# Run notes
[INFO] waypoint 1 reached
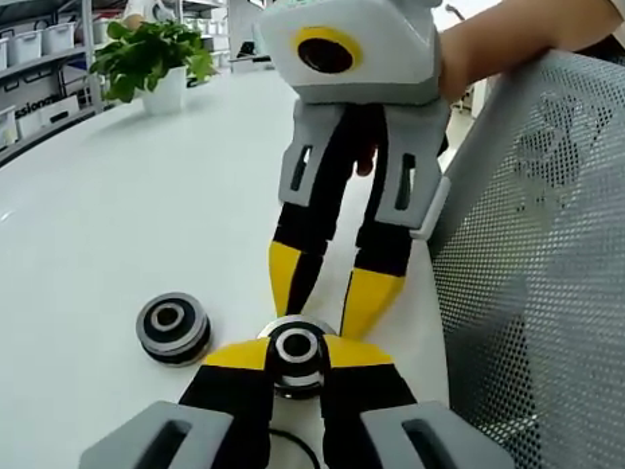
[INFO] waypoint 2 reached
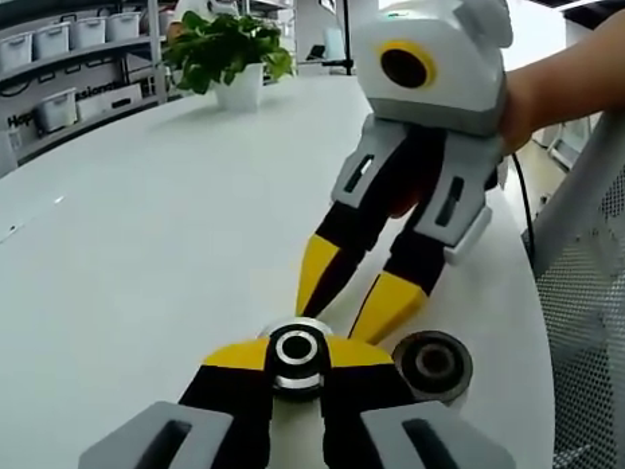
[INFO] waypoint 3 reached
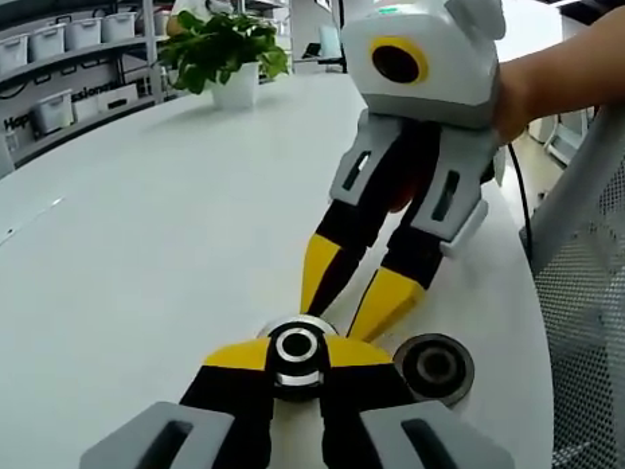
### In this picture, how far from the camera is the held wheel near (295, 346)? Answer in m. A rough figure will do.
The depth is 0.13 m.

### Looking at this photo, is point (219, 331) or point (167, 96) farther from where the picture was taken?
Point (167, 96) is the farther one.

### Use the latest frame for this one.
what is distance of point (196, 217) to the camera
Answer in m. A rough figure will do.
About 0.26 m from the camera.

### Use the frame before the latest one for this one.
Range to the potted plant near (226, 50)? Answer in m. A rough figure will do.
I'd say 0.59 m.

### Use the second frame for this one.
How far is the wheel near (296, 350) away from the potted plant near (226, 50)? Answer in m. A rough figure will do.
Just about 0.73 m.

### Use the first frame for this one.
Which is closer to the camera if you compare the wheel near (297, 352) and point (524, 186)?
Should be the wheel near (297, 352).

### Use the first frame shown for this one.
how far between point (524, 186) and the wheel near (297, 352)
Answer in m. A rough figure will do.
roughly 0.18 m

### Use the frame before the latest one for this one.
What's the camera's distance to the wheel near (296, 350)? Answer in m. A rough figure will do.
It's 0.13 m away.

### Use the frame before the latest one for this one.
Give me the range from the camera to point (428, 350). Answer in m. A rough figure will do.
About 0.12 m from the camera.

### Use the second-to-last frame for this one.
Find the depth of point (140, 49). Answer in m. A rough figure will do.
It's about 1.96 m away.

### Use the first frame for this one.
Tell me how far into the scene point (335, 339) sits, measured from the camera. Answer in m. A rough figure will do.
It's about 0.11 m away.

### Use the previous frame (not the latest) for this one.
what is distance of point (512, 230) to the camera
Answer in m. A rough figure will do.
Depth: 0.23 m.

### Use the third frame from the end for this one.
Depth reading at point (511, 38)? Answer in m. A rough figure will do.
Roughly 0.14 m.

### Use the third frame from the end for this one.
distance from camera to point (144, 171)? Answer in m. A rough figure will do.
Depth: 0.35 m.

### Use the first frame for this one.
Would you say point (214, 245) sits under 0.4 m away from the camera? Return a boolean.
true

